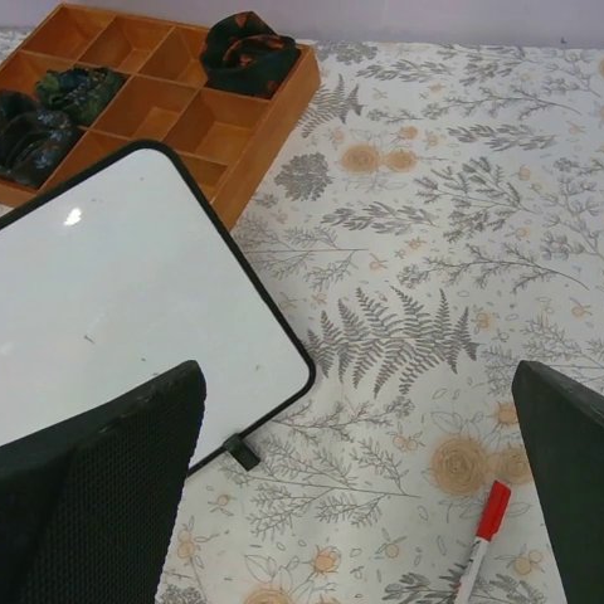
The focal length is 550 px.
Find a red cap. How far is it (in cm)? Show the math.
Location: (501, 491)
Edge pixels: (485, 538), (504, 485)
Size in the image = sqrt((504 - 485)^2 + (538 - 485)^2) = 56 px
Real size ≈ 3.8 cm
Distance from the camera = focal length * real size / size in the image = 550 * 3.8 / 56 = 37.3 cm
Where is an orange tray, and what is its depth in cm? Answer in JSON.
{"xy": [227, 128], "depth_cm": 57.9}
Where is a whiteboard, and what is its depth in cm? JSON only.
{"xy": [101, 288], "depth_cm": 32.9}
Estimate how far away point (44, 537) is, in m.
0.08
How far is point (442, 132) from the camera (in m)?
0.55
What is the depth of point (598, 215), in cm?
48.7
